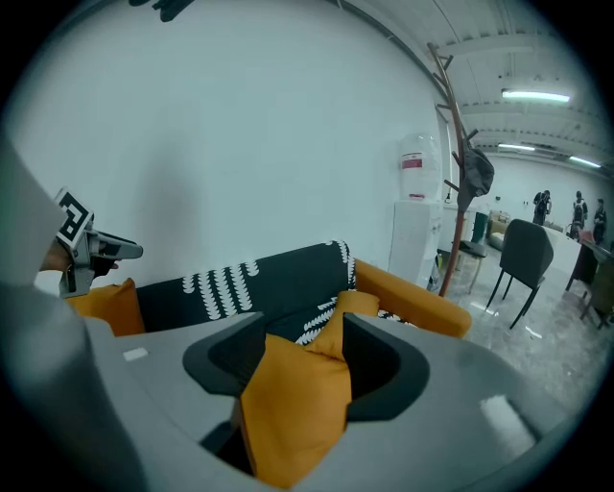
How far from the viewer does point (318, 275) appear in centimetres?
66.3

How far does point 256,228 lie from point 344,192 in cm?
48.3

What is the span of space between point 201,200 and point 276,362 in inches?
22.59

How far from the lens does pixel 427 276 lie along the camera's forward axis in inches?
38.67

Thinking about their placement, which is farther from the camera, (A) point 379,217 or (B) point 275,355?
(A) point 379,217

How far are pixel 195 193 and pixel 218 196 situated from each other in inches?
3.43

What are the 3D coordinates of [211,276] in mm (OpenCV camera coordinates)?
(-368, 126, 493)

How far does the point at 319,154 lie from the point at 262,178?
29.6 cm

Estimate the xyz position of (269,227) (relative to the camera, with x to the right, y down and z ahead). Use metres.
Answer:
(-0.161, -0.068, 0.599)

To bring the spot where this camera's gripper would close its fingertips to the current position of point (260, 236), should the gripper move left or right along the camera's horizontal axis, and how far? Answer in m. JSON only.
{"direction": "left", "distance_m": 0.189}

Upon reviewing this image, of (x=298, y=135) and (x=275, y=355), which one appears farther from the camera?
(x=298, y=135)

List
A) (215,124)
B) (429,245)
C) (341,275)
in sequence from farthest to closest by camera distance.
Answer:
(429,245), (341,275), (215,124)

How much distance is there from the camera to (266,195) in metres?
0.56

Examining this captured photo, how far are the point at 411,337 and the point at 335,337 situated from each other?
1.140ft

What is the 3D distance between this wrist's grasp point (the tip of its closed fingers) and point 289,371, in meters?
0.31

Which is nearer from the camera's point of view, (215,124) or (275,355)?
(275,355)

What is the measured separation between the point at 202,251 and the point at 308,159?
590 mm

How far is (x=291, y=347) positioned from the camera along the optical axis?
0.35m

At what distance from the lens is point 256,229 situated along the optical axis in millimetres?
576

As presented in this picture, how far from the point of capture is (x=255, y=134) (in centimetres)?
47.3

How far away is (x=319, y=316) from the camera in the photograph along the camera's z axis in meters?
0.59

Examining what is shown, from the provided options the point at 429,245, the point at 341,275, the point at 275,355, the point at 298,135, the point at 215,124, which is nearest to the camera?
the point at 275,355

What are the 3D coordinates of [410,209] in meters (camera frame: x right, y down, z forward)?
(0.707, -0.236, 0.859)

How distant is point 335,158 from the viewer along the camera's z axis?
65.5 centimetres

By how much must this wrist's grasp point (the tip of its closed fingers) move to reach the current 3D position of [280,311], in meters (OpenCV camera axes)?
(-0.106, 0.238, 0.472)

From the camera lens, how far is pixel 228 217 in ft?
1.69

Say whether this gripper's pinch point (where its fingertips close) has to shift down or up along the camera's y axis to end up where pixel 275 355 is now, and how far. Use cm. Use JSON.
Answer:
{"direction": "down", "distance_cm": 23.9}
